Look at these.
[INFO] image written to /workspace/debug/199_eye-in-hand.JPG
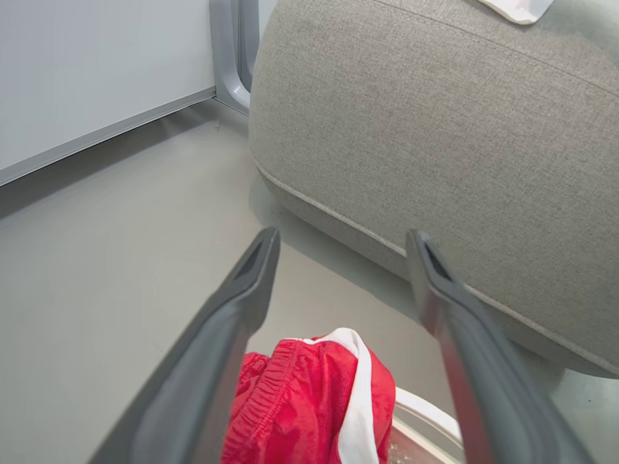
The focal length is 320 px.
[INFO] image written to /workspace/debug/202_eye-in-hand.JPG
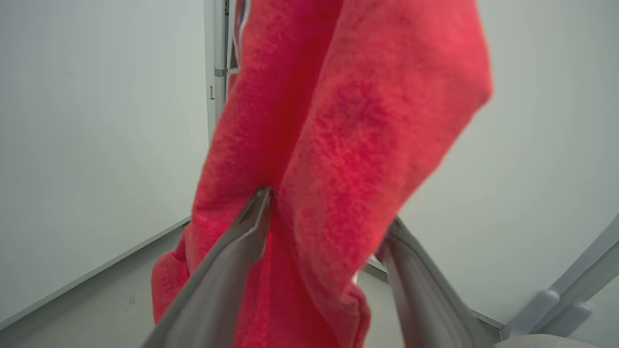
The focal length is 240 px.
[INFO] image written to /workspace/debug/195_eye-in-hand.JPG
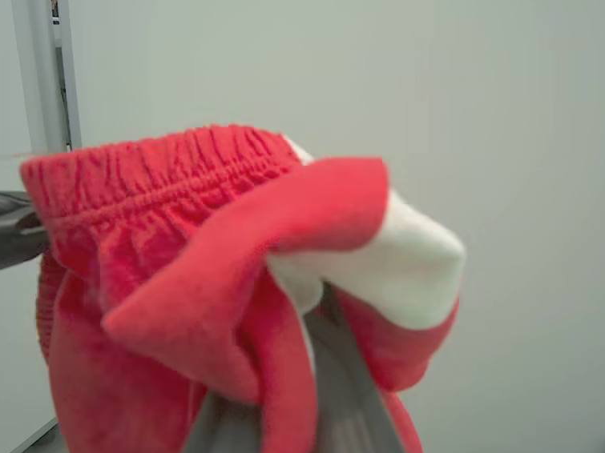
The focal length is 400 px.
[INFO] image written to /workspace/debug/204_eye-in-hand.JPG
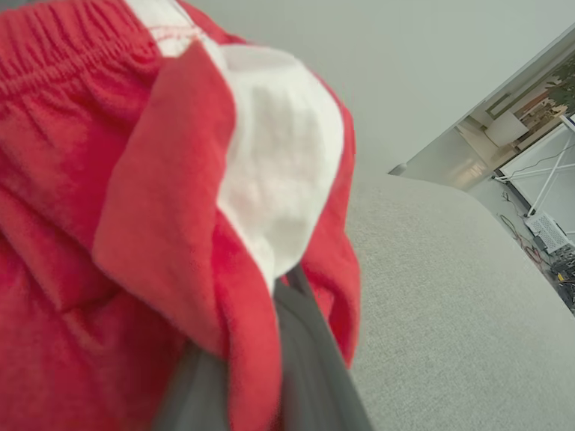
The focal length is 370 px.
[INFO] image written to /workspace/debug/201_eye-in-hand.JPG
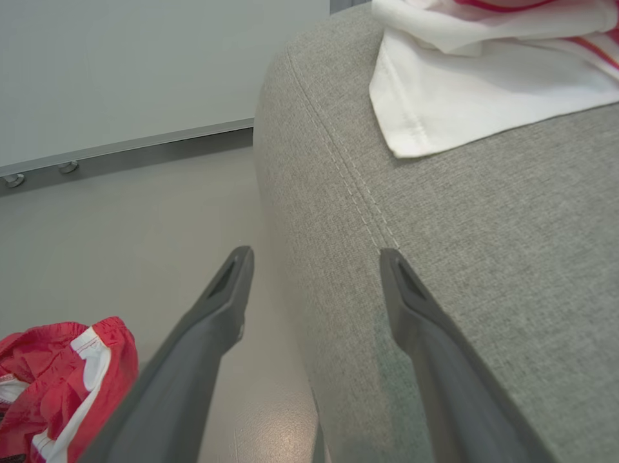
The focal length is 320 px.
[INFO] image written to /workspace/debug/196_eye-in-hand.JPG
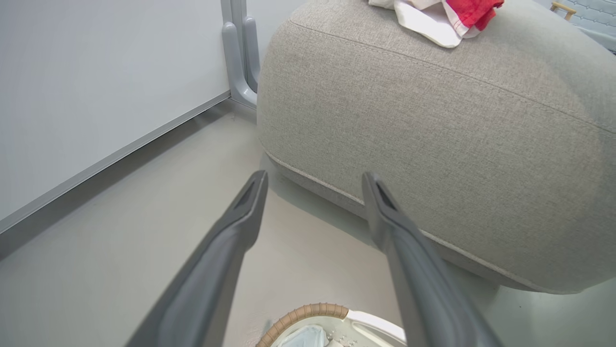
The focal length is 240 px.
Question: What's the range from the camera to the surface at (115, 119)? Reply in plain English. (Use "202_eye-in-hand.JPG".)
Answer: Its depth is about 46.0 cm.

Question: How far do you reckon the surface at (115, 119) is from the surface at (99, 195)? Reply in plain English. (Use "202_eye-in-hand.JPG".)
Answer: My estimate is 16.5 cm.

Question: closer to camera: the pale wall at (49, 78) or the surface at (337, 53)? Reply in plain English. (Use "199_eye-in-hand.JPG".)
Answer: The surface at (337, 53) is nearer the lens.

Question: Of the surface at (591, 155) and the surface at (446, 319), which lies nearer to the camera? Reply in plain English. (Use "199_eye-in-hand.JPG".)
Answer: It's the surface at (446, 319).

